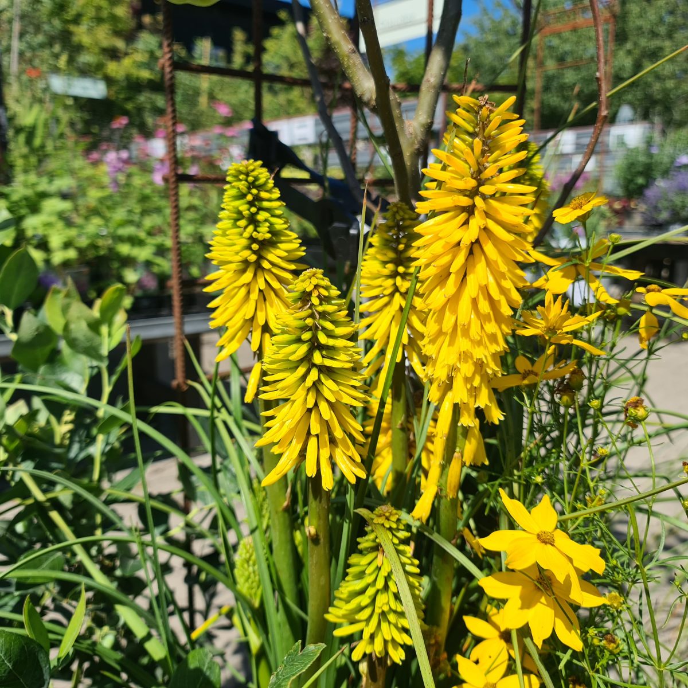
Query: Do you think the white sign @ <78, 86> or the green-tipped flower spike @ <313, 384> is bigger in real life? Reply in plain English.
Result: Of the white sign @ <78, 86> and the green-tipped flower spike @ <313, 384>, the one you would call bigger is the white sign.
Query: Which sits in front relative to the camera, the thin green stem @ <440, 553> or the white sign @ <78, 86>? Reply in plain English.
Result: Between the thin green stem @ <440, 553> and the white sign @ <78, 86>, the one that comes first in depth is the thin green stem.
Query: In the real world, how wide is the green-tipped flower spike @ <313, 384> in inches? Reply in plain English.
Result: In reality, the green-tipped flower spike @ <313, 384> is 1.9 in wide.
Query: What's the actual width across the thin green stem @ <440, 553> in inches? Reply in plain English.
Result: A grasp on the thin green stem @ <440, 553> requires a jaw opening of about 0.4 in.
